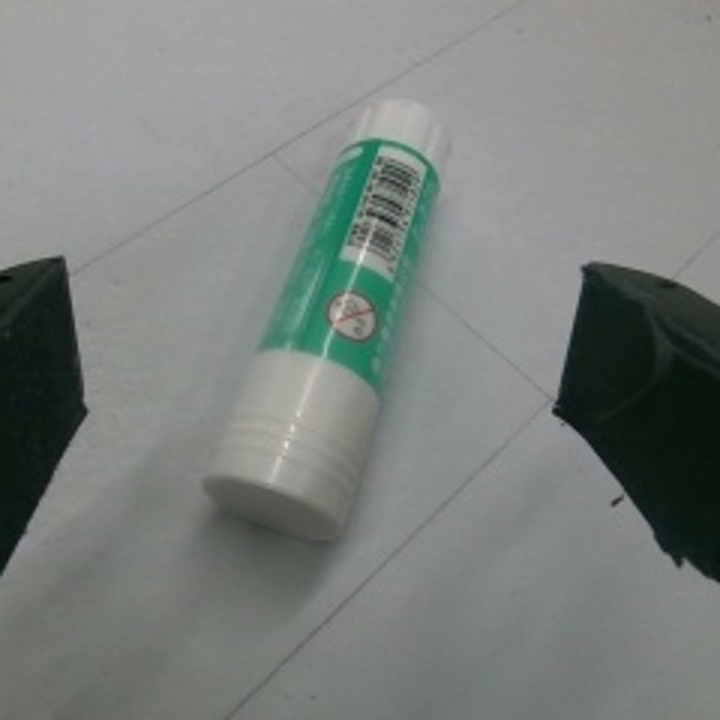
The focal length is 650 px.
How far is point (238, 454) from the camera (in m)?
0.109
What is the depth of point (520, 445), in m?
0.135
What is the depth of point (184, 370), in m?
0.141
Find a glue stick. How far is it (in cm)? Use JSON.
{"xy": [286, 472], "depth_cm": 10.7}
